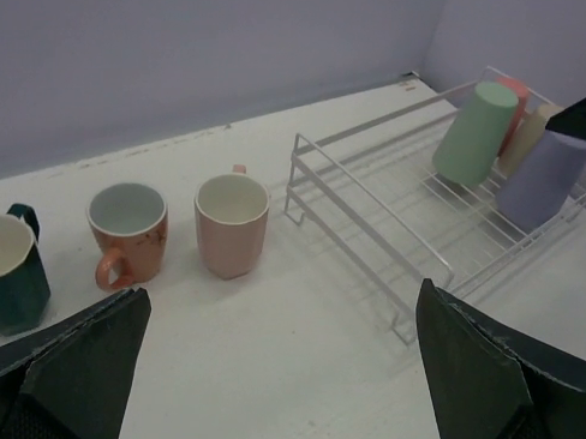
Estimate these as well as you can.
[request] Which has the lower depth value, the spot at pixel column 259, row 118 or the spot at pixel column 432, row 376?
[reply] The spot at pixel column 432, row 376.
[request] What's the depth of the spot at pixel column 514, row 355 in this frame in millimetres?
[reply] 89 millimeters.
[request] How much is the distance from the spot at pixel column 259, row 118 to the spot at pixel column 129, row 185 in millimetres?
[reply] 347 millimeters.
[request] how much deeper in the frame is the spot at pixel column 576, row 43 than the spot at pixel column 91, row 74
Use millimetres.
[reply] 105 millimeters.
